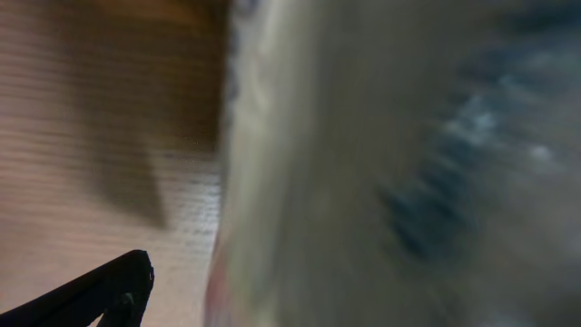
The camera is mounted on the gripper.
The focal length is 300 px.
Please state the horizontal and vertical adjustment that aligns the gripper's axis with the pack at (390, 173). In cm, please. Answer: right: 3.4 and up: 2.6
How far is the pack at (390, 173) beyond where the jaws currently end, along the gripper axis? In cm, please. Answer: 1.7
